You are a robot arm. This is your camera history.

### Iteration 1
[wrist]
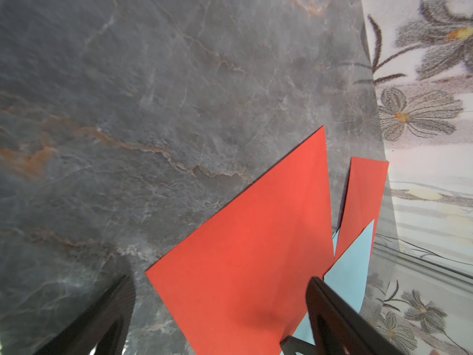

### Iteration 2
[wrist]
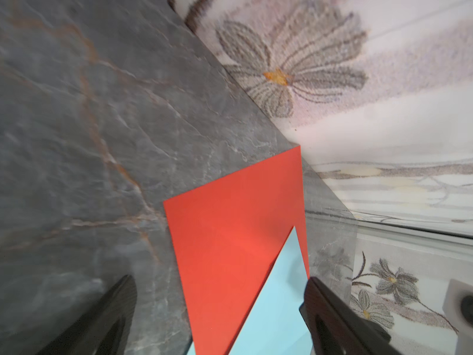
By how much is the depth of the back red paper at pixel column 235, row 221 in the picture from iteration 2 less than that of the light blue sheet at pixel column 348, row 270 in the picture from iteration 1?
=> 0.162 m
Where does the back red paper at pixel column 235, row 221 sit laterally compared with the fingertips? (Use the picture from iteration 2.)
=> 0.014 m right
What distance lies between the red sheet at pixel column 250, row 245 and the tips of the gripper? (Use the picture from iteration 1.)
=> 0.062 m
